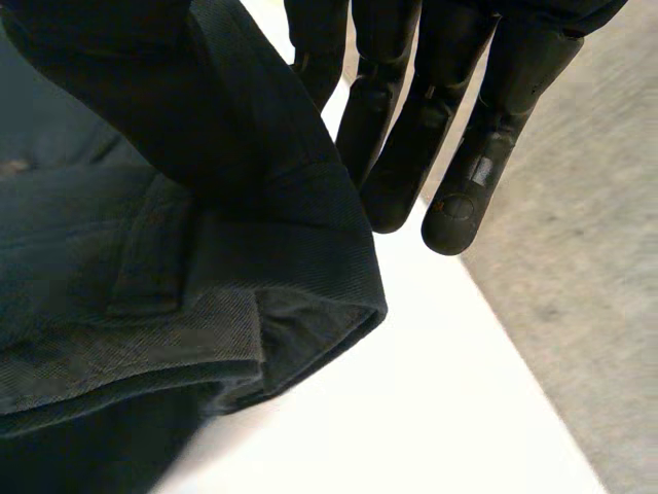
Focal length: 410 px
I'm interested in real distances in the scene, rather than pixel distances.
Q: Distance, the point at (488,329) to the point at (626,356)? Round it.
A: 17 cm.
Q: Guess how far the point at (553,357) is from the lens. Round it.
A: 58 cm.
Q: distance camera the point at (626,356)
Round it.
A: 53 cm.
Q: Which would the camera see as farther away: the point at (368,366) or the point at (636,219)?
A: The point at (636,219).
